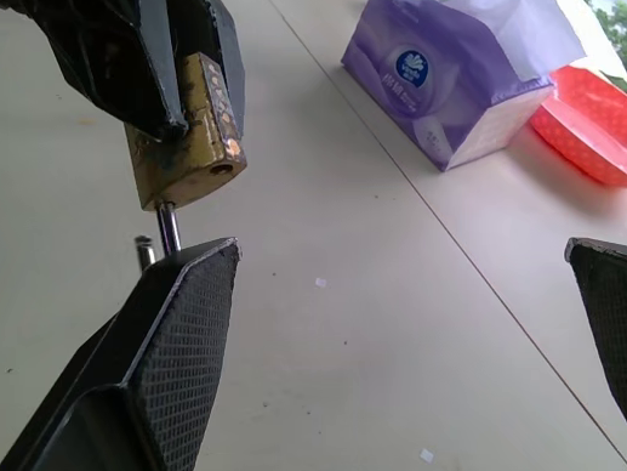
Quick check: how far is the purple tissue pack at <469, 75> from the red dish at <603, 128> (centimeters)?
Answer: ~26.9 cm.
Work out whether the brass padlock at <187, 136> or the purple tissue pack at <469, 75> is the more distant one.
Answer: The purple tissue pack.
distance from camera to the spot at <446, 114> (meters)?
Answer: ~0.338 m.
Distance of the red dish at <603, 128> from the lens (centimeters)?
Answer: ~49.4 cm.
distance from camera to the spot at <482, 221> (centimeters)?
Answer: ~34.1 cm.
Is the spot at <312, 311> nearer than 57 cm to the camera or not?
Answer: Yes.
